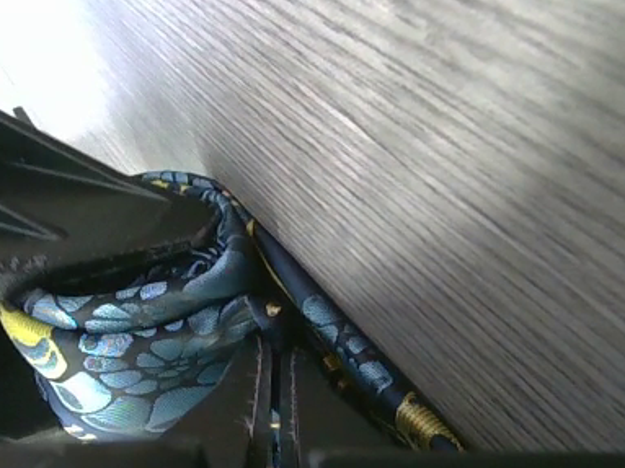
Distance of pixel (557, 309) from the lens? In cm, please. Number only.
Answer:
6.9
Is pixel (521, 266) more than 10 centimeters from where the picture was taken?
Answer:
No.
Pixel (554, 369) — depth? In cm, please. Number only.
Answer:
7.5
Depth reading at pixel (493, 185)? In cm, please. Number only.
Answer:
6.9
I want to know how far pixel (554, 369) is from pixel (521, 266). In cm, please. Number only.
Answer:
1.4
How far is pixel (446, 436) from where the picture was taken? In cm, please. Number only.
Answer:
10.5
